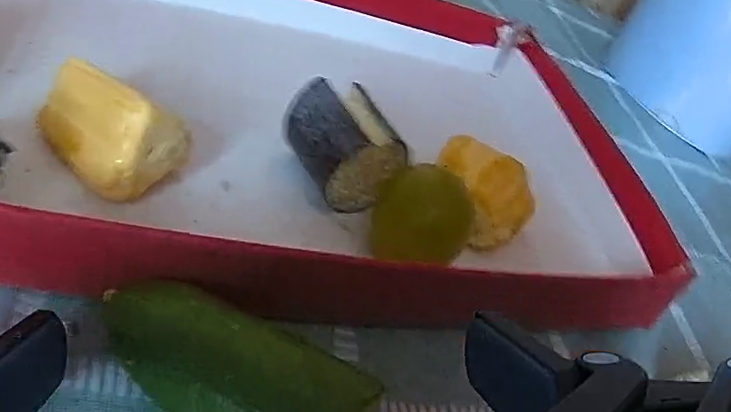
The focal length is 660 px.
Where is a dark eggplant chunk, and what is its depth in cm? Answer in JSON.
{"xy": [345, 143], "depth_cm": 21.7}
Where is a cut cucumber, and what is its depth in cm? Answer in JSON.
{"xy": [276, 404], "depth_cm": 13.3}
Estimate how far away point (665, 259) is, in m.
0.235
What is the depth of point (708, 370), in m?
0.235
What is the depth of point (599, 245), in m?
0.266
